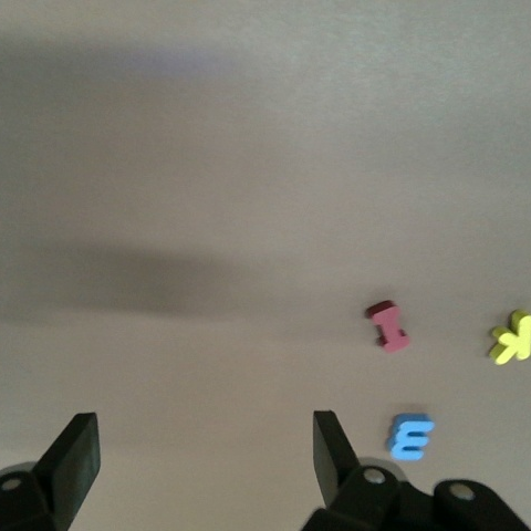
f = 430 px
Input: If the image is turned a quarter turn clockwise, does the yellow letter at (514, 337) end up higher or lower than the dark red letter at (389, 325)?
Output: lower
Input: Would it be false to say the small blue letter at (409, 437) is to the left of the yellow letter at (514, 337) from the camera's view?
Output: no
